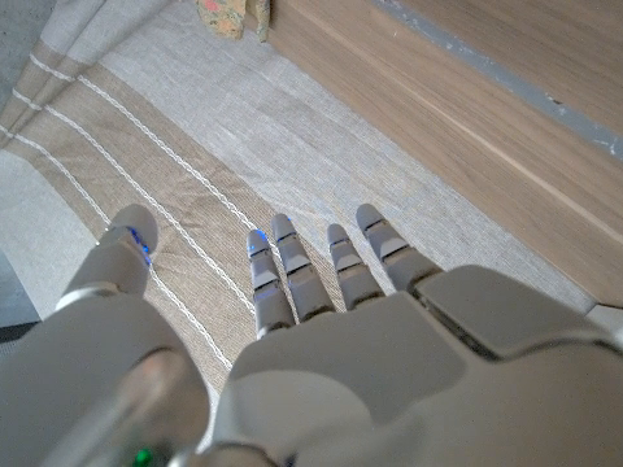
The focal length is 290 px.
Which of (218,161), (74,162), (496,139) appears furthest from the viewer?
(74,162)

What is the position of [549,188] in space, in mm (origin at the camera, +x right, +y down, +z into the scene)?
(256, -44, 344)

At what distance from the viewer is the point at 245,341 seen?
546 millimetres

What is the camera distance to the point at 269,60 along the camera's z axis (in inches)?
23.94

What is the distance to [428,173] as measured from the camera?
1.740 ft

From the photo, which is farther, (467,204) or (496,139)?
(467,204)

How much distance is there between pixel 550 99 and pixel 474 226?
281 mm

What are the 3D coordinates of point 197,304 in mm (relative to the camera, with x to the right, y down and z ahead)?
(-236, 135, 573)

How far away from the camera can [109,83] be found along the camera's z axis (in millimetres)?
691

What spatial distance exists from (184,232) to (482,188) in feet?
1.782

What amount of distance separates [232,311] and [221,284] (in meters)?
0.056

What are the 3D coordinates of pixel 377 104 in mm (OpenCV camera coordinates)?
(102, -189, 480)

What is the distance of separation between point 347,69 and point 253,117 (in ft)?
0.747

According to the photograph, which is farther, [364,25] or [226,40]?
[226,40]

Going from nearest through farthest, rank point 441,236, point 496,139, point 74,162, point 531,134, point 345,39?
1. point 531,134
2. point 496,139
3. point 345,39
4. point 441,236
5. point 74,162

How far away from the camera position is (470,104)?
326 mm

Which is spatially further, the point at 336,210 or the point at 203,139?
the point at 203,139

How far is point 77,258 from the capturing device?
665mm

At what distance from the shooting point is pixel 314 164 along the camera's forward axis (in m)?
0.561

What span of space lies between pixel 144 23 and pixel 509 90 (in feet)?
2.748

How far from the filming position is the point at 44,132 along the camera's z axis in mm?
734

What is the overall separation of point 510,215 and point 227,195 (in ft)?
1.586

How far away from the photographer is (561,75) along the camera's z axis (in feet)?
0.757
